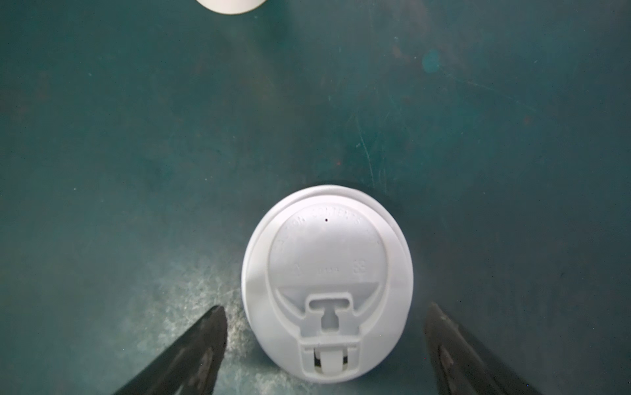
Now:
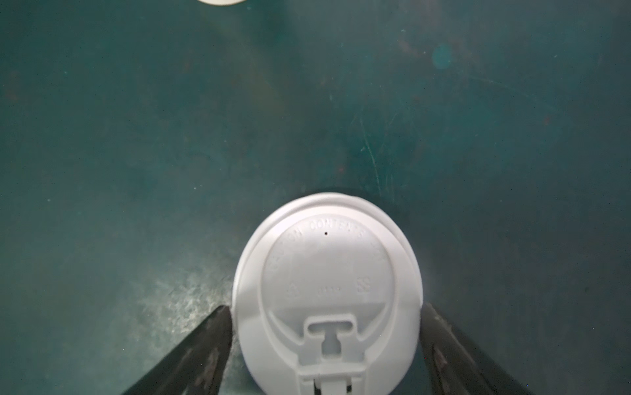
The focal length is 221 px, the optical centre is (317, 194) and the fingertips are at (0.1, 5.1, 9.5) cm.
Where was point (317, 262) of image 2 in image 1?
[318, 245]
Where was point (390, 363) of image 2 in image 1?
[381, 335]
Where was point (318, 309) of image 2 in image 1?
[319, 287]
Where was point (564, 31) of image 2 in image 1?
[544, 39]
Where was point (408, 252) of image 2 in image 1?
[400, 238]
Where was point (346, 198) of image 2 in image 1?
[344, 189]
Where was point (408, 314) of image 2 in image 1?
[399, 293]
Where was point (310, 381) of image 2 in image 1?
[310, 350]
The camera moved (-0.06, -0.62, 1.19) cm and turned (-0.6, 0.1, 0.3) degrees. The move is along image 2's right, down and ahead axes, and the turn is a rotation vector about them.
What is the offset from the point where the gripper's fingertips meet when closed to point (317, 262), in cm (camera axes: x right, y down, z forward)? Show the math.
Same point in image 1: (318, 245)
Lens distortion: small
With the camera's turn undone = (318, 245) rotated by (0.6, -0.1, -0.3) degrees = (318, 243)
Shift in y = 243 - 262 = -19 px
Pixels from centre = 243 - 194 = 49 px
Depth = (focal length * move down - pixels from centre * move ahead) / shift = (221 * (-0.62) - 49 * 1.19) / (-19) = (-137.02 - 58.31) / (-19) = -195.33 / (-19) = 10.3 cm
Right of the camera: about 0.0 cm
Down from the camera: about 2.9 cm
Offset = (right, down, depth) - fingertips = (0.0, 2.9, 10.3) - (0.1, 5.1, 9.5) = (-0.1, -2.2, 0.8) cm
Would the fingertips close on that exact spot? no
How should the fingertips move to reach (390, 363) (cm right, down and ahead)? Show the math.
Same point in image 1: (381, 335)
Lens distortion: small
With the camera's turn undone = (381, 335) rotated by (0.6, -0.1, -0.3) degrees = (381, 331)
Shift in y = 331 - 363 = -32 px
Pixels from centre = 331 - 194 = 137 px
Depth = (focal length * move down - pixels from centre * move ahead) / shift = (221 * (-0.62) - 137 * 1.19) / (-32) = (-137.02 - 163.03) / (-32) = -300.05 / (-32) = 9.4 cm
Right of the camera: about 3.1 cm
Down from the camera: about 6.7 cm
Offset = (right, down, depth) - fingertips = (3.1, 6.7, 9.4) - (0.1, 5.1, 9.5) = (3.0, 1.6, -0.1) cm
Would the fingertips close on that exact spot? maybe
